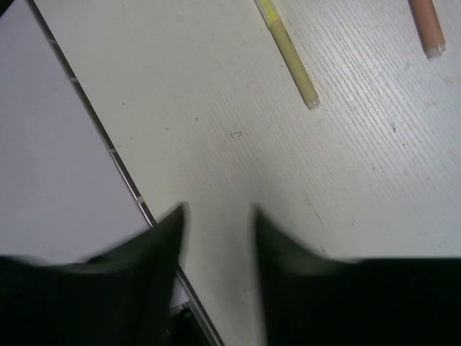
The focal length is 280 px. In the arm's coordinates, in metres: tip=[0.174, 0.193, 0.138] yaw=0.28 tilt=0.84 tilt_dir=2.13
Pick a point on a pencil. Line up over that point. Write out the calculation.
Pencil: at (288, 54)
Spot straight below the gripper: (263, 183)
Offset right in the picture: about 0.023 m
Offset up in the picture: about 0.115 m
Picture right, in the arm's axes = (cos(yaw), sin(yaw)) = (cos(0.28), sin(0.28)) = (0.961, 0.276)
Picture up, in the arm's axes = (-sin(yaw), cos(yaw)) = (-0.276, 0.961)
Move = offset right * picture right + offset up * picture up = 0.023 * (0.961, 0.276) + 0.115 * (-0.276, 0.961) = (-0.010, 0.117) m
Goal = tip + move = (0.174, 0.193) + (-0.010, 0.117) = (0.164, 0.310) m
Distance to move = sqrt((-0.010)^2 + 0.117^2) = 0.117 m
Lined up before the move (within 0.02 m)? 0.117 >= 0.02, so no
